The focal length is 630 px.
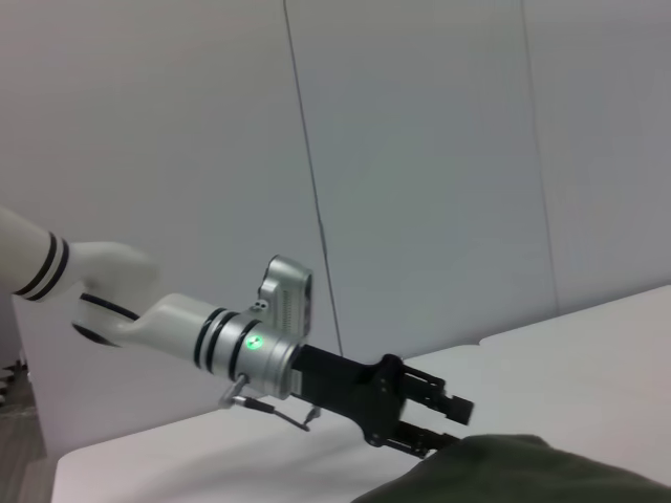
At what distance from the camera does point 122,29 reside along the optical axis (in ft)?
2.581

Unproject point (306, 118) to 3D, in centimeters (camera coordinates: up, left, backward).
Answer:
(18.8, 4.8, -88.4)

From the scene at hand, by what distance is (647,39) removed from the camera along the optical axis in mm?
1080

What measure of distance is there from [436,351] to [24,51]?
0.685 m

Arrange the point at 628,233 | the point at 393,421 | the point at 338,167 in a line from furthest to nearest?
the point at 628,233
the point at 338,167
the point at 393,421

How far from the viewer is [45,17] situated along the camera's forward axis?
755mm

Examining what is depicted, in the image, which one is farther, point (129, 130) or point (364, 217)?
point (364, 217)

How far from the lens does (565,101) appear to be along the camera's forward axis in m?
1.035

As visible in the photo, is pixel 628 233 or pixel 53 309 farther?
pixel 628 233

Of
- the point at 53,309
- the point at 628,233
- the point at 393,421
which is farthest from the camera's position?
the point at 628,233

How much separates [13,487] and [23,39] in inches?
65.43

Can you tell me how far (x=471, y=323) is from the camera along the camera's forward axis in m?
1.002

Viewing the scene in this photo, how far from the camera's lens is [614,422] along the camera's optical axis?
620mm

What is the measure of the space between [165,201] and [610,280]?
0.749 m

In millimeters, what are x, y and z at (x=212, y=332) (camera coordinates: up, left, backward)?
(-66, 108, -532)

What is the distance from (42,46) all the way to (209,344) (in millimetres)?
463

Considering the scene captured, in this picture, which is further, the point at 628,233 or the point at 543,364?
the point at 628,233

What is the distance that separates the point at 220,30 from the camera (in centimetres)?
82.8

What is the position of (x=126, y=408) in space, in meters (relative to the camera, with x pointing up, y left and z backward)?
(-0.197, 0.275, -0.818)

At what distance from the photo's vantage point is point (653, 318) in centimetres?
94.6

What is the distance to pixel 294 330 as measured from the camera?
1.950ft

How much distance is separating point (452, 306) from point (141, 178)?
0.495 metres

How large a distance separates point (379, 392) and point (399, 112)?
53.0cm
